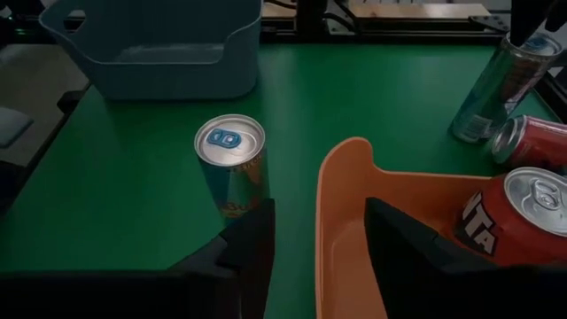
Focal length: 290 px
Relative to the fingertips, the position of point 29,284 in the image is lower.
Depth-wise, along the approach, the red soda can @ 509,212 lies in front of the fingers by 7 centimeters.
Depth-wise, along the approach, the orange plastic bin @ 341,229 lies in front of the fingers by 17 centimeters.
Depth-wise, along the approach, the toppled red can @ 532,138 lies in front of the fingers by 21 centimeters.
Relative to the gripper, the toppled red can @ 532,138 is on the right.
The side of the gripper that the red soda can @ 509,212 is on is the right.
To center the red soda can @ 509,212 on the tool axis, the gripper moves 14 centimeters to the right and 4 centimeters down.
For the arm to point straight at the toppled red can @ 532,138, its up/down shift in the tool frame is 3 centimeters down.
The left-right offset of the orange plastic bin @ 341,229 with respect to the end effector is 5 centimeters to the right.
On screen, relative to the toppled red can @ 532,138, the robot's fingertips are lower.
